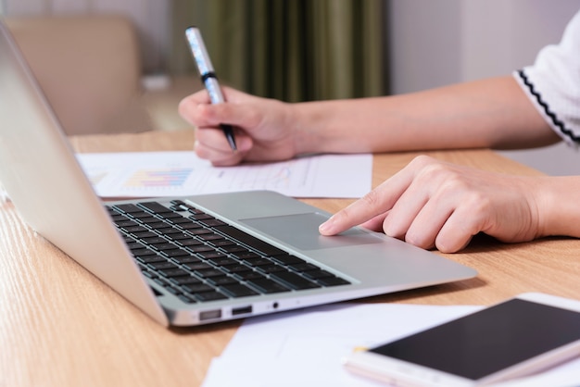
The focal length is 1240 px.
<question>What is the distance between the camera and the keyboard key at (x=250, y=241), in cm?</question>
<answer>~84.2cm.</answer>
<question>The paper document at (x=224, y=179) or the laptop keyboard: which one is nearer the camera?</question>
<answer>The laptop keyboard.</answer>
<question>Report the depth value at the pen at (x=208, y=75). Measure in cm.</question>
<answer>~121.4cm.</answer>
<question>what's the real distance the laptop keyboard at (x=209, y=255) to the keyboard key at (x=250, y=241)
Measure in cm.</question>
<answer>~4.5cm.</answer>
